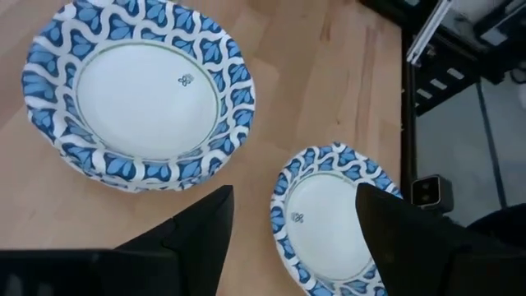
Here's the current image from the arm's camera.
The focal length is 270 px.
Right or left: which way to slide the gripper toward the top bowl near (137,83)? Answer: From what I can see, left.
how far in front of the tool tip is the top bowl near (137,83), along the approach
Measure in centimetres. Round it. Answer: Something like 17 cm.
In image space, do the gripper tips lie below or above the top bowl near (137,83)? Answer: In the picture, the gripper tips are below the top bowl near (137,83).
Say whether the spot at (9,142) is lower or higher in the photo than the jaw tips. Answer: In the photo, the spot at (9,142) appears higher than the jaw tips.
